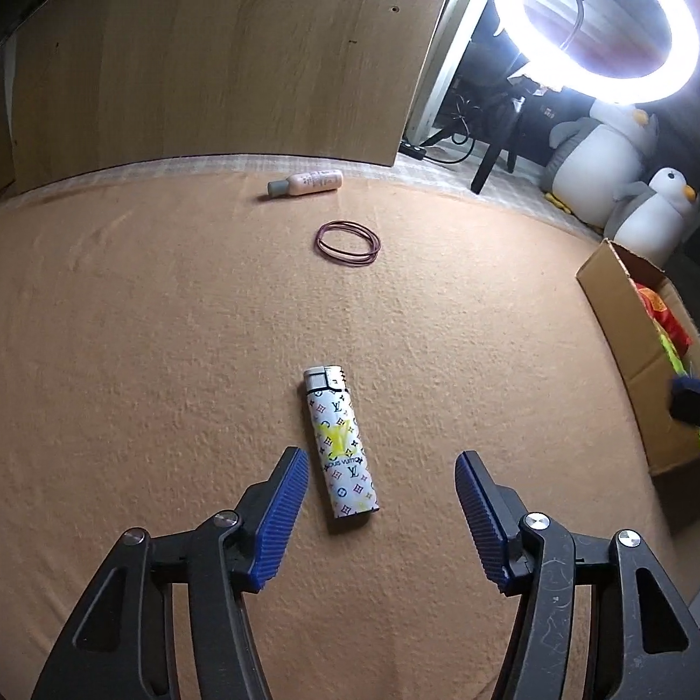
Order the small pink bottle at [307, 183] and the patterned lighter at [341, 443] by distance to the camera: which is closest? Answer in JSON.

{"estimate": "patterned lighter"}

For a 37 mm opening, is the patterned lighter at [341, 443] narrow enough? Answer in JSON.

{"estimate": true}

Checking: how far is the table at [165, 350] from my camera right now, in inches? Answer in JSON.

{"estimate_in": 6.8}

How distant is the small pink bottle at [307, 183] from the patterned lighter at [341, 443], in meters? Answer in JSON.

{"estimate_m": 0.242}

